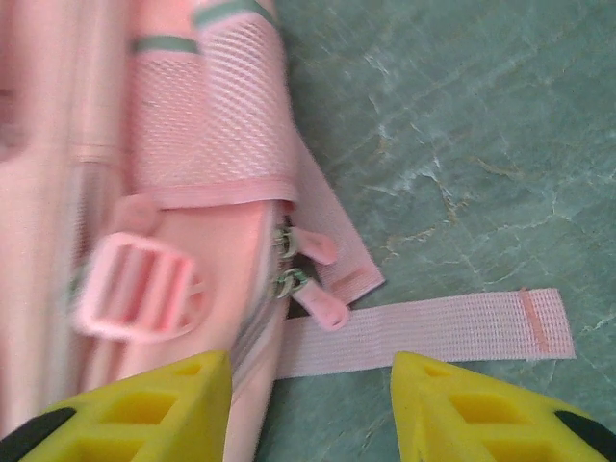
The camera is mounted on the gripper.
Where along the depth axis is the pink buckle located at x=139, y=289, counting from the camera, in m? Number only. 0.126
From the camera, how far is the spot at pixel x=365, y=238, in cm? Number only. 17.6
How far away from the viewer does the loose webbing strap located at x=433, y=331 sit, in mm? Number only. 154
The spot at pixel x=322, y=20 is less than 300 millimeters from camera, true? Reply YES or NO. YES.
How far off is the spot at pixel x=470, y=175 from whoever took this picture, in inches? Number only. 6.6
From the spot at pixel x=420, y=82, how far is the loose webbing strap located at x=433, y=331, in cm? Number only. 12.1
